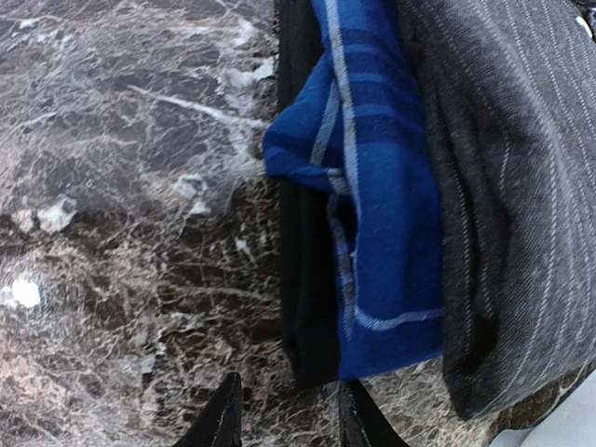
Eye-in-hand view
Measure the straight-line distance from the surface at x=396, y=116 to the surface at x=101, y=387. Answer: 13 centimetres
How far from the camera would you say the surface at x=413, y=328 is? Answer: 8 centimetres
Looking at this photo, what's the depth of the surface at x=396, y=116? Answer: 7 centimetres
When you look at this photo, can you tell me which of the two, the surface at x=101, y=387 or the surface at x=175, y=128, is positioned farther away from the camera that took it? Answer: the surface at x=175, y=128
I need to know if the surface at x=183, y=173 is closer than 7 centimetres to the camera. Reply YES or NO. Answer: NO
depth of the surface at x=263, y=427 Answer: 11 centimetres
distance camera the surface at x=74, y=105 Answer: 11 centimetres
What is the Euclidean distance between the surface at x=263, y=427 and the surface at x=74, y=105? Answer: 15 centimetres
